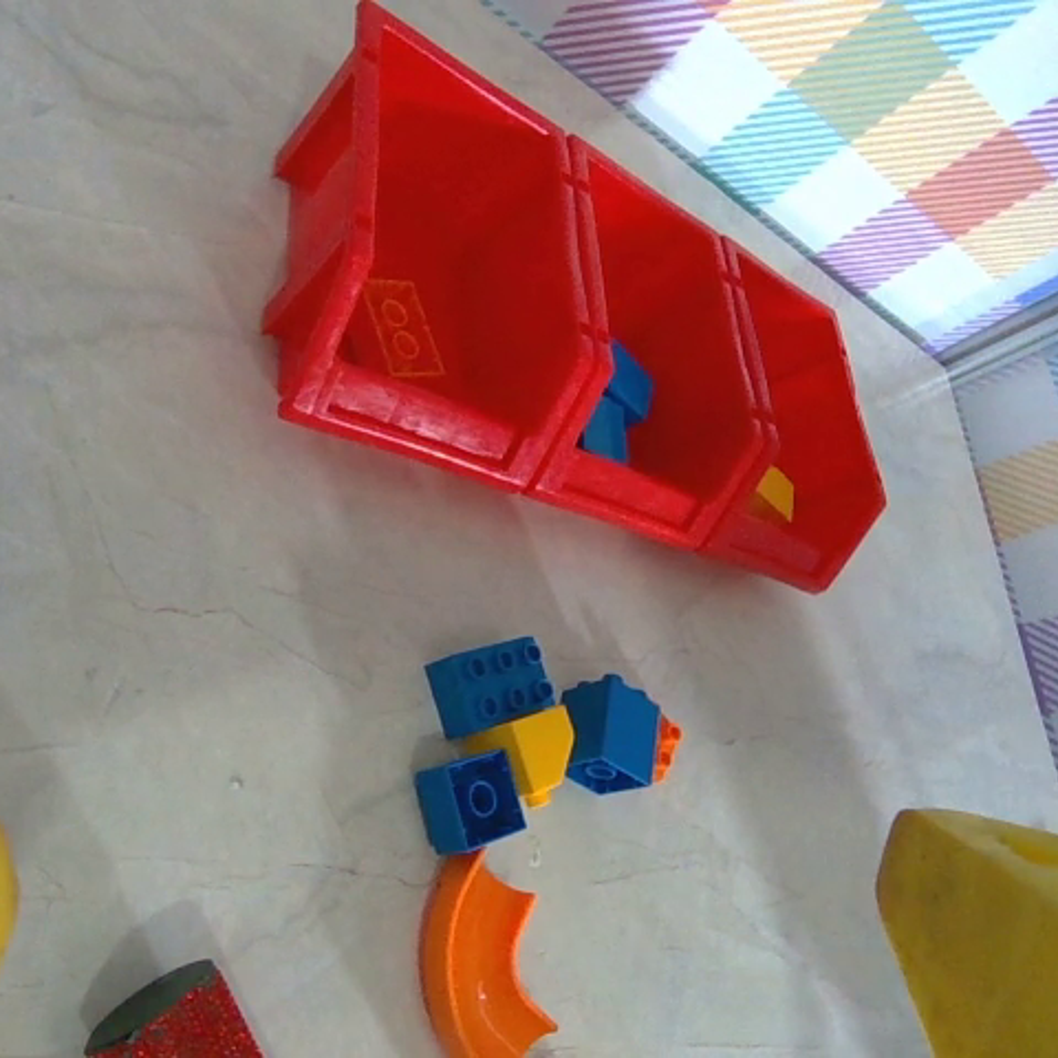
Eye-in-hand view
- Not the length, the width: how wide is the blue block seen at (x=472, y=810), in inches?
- Just about 1.4 inches.
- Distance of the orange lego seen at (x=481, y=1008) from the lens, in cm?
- 30.4 centimeters, roughly.
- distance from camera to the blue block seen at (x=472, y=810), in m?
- Its depth is about 0.321 meters.
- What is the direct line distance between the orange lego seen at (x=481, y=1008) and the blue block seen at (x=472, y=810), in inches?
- Just about 2.7 inches.
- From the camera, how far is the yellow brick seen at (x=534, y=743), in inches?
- 13.3 inches, roughly.
